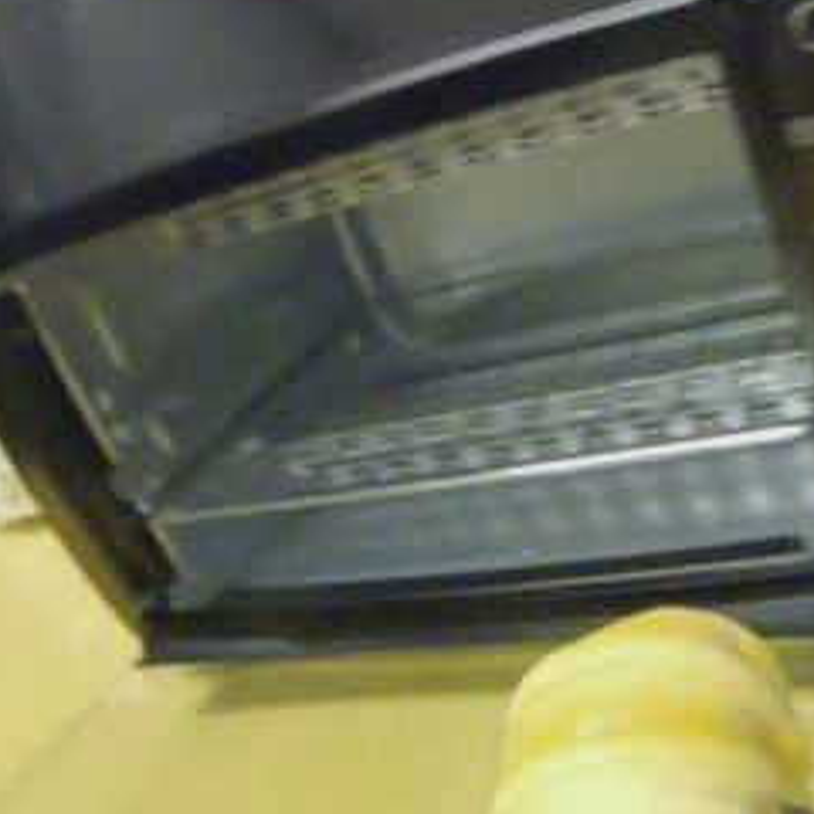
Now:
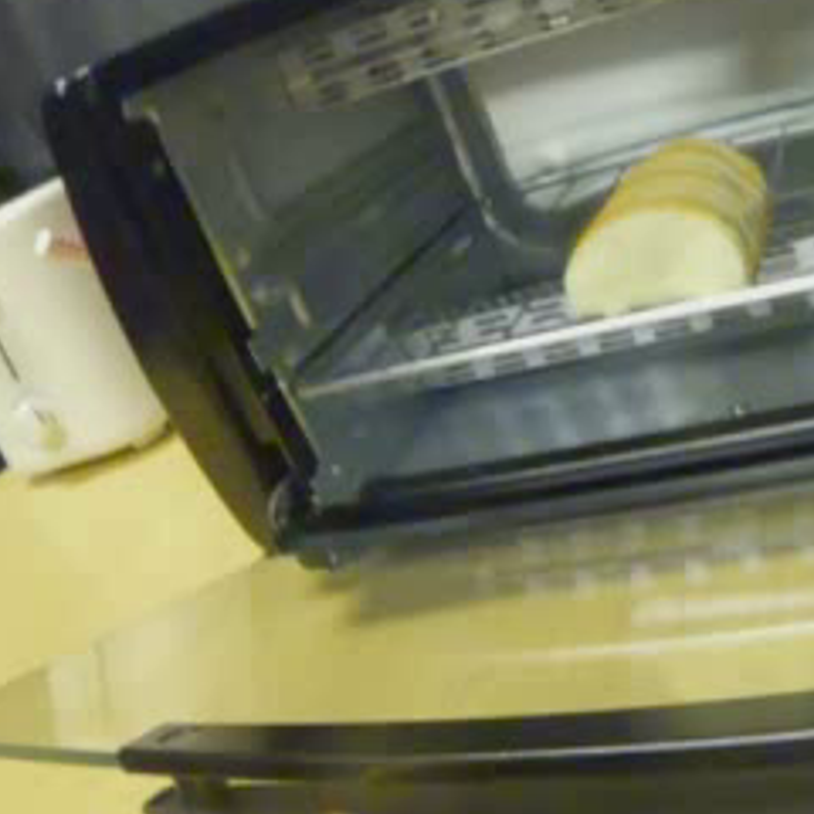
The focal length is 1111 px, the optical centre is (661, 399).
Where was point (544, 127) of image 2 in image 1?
[433, 235]
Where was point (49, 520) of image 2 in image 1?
[9, 565]
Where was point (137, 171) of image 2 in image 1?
[6, 335]
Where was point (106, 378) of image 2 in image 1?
hidden
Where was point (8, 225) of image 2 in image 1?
out of view
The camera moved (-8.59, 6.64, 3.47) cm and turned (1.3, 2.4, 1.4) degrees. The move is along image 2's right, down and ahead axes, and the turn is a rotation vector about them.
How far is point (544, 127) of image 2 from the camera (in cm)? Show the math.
In image 1: (433, 235)
Lens distortion: too large to triangulate
Depth ≈ 48.7 cm
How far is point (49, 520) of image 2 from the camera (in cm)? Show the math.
In image 1: (9, 565)
Lens distortion: too large to triangulate
Depth ≈ 53.8 cm
